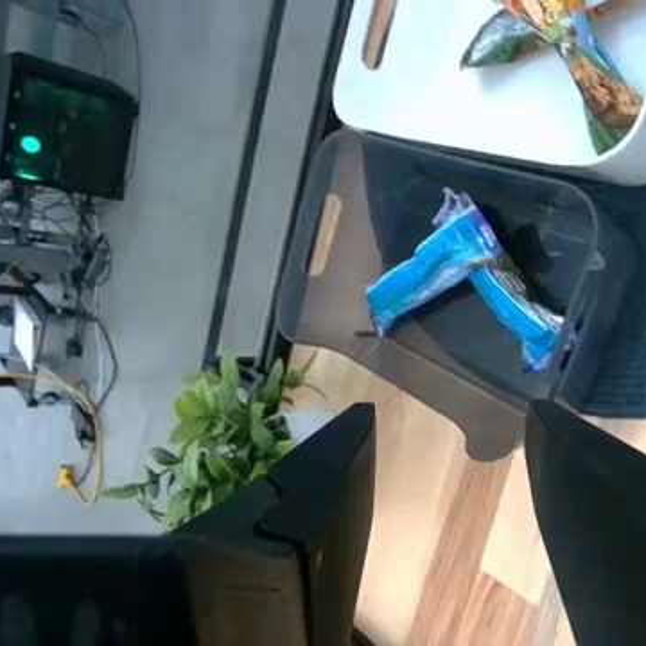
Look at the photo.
1. If you covered the left half of this photo with your hand, would most of the white bin at [501, 110] still be visible?
yes
2. Which side of the white bin at [501, 110] would you tap to send it away from the middle of the picture, right or left?
left
